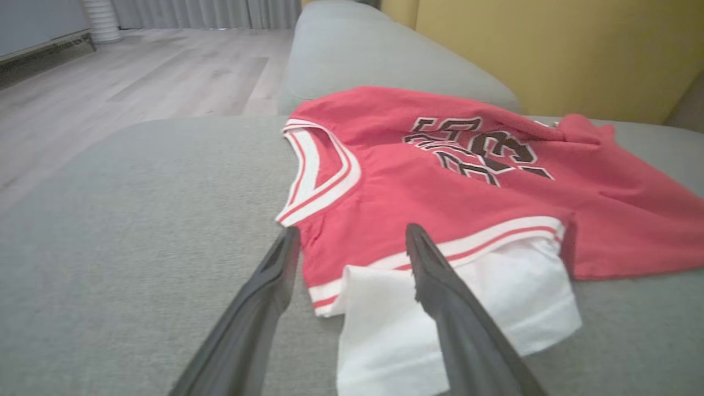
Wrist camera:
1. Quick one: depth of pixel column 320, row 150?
26.3cm
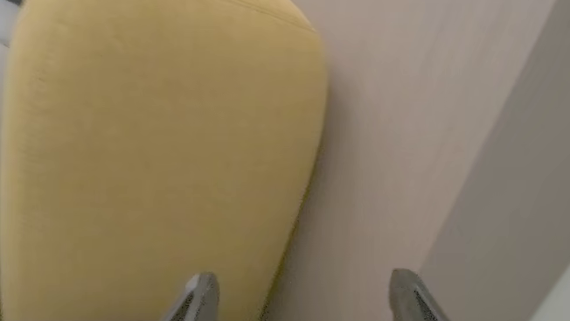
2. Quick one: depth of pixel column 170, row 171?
41.1cm
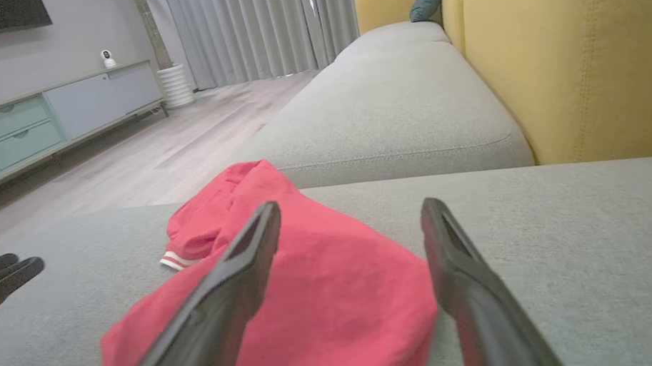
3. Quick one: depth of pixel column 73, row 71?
266.4cm
